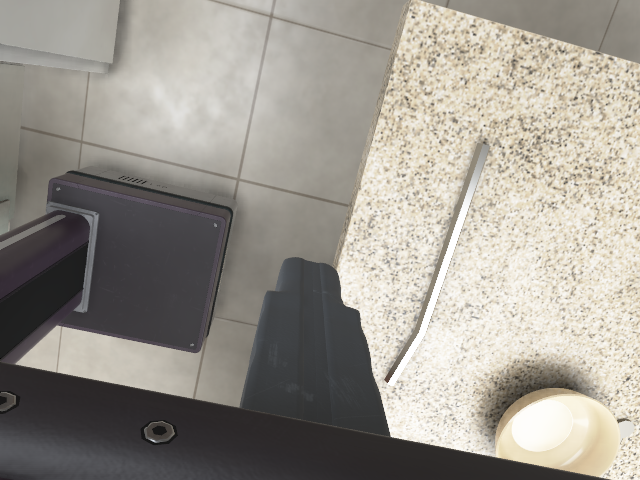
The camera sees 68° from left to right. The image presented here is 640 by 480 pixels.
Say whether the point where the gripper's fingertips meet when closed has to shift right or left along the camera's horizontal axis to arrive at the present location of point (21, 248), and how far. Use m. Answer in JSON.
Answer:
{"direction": "left", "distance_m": 0.557}

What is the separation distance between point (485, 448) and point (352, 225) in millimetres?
423

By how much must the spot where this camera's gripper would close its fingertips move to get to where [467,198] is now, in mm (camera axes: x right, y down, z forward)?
(197, -73, 431)

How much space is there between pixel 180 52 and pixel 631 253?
1.154m

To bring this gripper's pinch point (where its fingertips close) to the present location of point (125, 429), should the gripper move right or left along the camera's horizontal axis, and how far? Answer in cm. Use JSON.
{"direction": "left", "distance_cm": 2.0}

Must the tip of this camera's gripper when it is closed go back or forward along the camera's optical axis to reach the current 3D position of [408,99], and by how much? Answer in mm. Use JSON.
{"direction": "forward", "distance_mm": 404}

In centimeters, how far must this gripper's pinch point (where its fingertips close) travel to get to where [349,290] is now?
48.0

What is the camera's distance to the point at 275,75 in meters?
1.312

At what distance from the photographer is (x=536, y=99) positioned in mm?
594

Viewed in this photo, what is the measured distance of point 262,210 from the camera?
1.420 m

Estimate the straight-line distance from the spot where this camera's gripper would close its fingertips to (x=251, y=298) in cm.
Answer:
134.3

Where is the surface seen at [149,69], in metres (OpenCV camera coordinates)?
(-0.466, -0.466, 1.297)

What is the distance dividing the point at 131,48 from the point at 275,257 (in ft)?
2.313

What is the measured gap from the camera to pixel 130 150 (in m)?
1.358

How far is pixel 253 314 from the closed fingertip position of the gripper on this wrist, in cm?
136.6

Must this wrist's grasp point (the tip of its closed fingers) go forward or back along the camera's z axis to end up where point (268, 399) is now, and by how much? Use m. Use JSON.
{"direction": "back", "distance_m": 0.092}

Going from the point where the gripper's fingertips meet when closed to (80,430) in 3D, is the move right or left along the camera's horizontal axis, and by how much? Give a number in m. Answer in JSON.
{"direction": "left", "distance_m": 0.024}

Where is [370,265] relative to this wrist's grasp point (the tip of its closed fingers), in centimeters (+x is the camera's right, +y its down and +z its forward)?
(7.5, 1.6, 46.6)

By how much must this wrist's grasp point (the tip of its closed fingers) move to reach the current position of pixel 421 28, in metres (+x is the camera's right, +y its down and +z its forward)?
(0.127, -0.271, 0.381)

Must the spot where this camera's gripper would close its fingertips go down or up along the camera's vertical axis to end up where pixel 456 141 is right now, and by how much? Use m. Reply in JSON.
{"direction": "up", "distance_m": 0.145}
